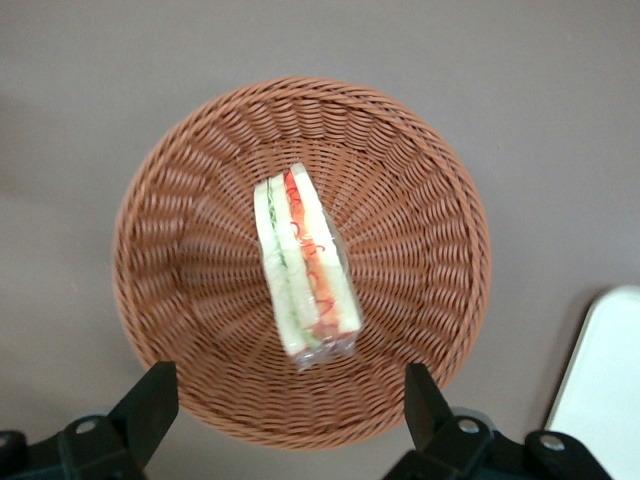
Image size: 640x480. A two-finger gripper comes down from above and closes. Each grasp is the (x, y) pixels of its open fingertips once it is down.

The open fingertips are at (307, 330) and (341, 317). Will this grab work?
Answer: No

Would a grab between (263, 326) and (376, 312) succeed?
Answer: Yes

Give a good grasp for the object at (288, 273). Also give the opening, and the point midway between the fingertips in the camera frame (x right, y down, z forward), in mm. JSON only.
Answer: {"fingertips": [[258, 314], [372, 277]], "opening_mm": 78, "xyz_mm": [-5, 33, 253]}

